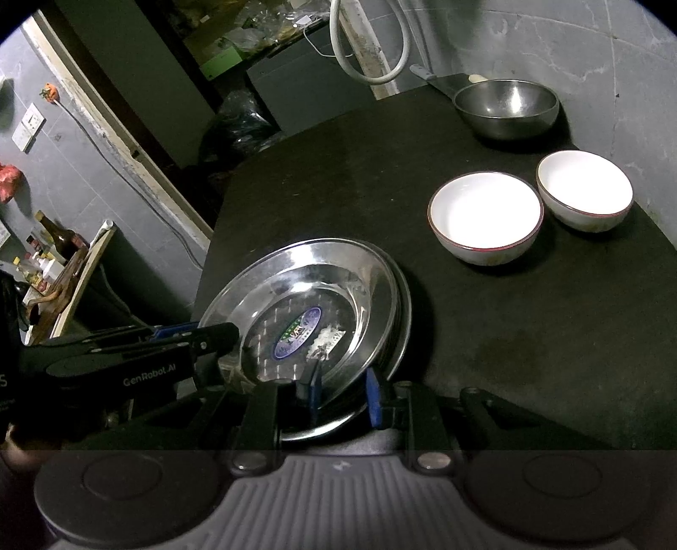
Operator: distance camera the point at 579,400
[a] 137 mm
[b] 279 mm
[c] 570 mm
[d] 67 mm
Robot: [a] 137 mm
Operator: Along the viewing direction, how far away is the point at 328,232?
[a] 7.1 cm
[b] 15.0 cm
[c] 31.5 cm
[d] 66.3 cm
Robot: [c] 31.5 cm
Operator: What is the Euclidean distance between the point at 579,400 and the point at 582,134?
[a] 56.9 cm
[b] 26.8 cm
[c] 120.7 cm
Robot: [b] 26.8 cm
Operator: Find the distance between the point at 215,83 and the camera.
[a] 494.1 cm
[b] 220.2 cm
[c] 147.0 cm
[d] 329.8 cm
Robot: [c] 147.0 cm
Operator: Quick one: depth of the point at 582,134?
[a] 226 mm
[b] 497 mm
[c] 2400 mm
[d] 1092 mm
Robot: [a] 226 mm
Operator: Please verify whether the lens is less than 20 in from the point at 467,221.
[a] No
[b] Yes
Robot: [b] Yes
